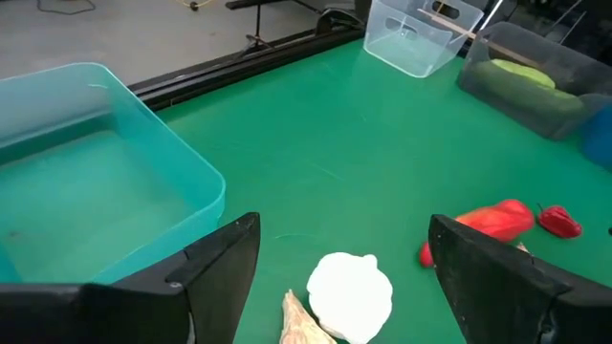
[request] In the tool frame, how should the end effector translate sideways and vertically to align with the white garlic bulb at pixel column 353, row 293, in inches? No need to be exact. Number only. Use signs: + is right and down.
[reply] [1, 3]
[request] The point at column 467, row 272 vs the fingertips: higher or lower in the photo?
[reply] lower
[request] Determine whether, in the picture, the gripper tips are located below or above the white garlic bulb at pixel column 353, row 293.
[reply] above
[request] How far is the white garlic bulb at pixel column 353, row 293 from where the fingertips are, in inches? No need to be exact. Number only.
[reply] 4
